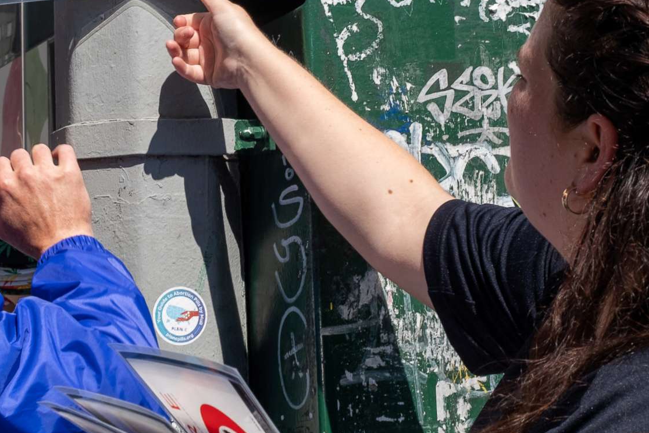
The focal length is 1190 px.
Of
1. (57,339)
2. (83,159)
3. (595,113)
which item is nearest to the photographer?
(595,113)

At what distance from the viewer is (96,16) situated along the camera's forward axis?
8.07 feet

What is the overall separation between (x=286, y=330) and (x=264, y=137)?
401 mm

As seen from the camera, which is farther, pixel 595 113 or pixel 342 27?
pixel 342 27

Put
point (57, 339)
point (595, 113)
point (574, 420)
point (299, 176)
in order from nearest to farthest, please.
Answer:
point (574, 420)
point (595, 113)
point (57, 339)
point (299, 176)

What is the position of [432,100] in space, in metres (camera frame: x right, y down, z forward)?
(0.22, -0.24, 2.48)

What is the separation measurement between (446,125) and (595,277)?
52.2 inches

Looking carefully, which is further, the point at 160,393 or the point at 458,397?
the point at 458,397

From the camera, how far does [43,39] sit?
453 inches

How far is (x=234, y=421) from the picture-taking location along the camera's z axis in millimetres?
1096

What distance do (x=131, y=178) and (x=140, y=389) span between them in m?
0.74

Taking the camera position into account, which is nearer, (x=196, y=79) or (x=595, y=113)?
(x=595, y=113)

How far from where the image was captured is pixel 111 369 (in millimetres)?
1748

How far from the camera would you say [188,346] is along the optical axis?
2.46 m

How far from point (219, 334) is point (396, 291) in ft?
1.28

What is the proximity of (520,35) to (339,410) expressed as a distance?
869 millimetres

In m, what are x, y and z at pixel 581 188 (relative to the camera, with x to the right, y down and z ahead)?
(0.27, -0.03, 1.29)

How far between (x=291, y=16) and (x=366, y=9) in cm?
16

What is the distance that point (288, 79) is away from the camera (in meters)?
2.08

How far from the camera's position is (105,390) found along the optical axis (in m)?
1.74

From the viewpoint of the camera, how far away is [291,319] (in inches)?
96.1

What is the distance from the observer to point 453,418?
2467 mm

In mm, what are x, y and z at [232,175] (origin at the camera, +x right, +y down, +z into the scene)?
(-196, -88, 2533)
